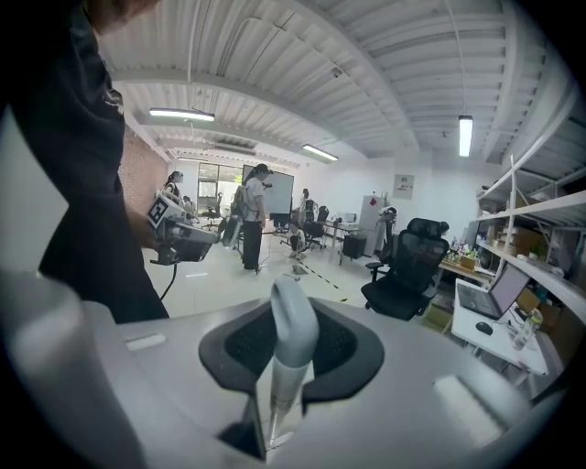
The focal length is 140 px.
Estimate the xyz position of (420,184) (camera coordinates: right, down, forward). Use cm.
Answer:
(283.8, -105.6, 243.0)

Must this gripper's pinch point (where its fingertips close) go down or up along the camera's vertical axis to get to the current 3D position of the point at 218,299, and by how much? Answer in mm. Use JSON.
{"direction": "down", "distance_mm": 744}

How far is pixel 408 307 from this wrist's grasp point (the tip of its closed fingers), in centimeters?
132.6

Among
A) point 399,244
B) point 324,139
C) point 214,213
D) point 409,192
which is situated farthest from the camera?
point 214,213

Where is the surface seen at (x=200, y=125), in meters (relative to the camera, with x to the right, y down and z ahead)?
(-2.367, -2.616, 2.506)

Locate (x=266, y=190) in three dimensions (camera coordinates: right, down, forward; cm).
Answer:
(-60.9, -85.8, 280.4)

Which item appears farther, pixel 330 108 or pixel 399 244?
pixel 330 108

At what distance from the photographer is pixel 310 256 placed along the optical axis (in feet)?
9.93

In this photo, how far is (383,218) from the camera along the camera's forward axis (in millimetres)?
2009

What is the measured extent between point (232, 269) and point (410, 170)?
4.31 m

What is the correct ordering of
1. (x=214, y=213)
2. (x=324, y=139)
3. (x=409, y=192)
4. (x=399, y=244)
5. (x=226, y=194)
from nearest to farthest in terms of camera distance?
(x=399, y=244)
(x=409, y=192)
(x=324, y=139)
(x=214, y=213)
(x=226, y=194)

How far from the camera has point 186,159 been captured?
15.048 feet

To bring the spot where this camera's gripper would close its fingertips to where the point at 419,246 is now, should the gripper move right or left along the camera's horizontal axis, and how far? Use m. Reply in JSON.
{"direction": "right", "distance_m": 1.203}

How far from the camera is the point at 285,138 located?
3.63m

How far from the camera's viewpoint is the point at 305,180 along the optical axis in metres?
5.89

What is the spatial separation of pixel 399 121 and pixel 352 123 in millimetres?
962

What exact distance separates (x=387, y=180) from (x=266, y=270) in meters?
3.61

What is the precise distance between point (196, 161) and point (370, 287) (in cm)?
714.8

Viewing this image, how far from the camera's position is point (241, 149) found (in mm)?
4237

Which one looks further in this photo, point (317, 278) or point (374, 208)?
point (374, 208)

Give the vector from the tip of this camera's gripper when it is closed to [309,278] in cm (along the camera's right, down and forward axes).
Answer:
(22.5, 69.7, 198.1)

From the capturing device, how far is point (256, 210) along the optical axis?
1900 millimetres

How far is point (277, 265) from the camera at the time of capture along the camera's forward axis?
2436 mm

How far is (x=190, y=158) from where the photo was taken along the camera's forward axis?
461.4 centimetres

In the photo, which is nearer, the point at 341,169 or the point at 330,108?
the point at 330,108

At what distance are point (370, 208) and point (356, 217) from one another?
860 mm

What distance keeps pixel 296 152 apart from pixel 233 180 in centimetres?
302.4
